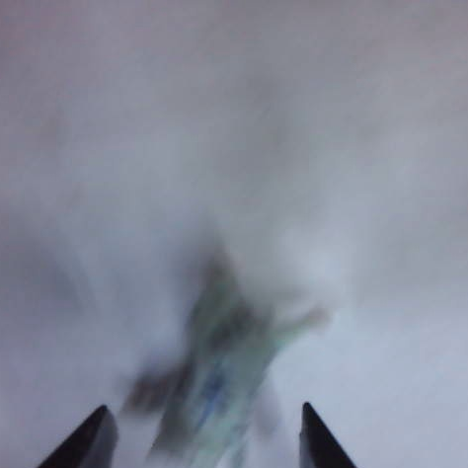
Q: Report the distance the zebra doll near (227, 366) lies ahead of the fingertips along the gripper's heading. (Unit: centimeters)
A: 2.9
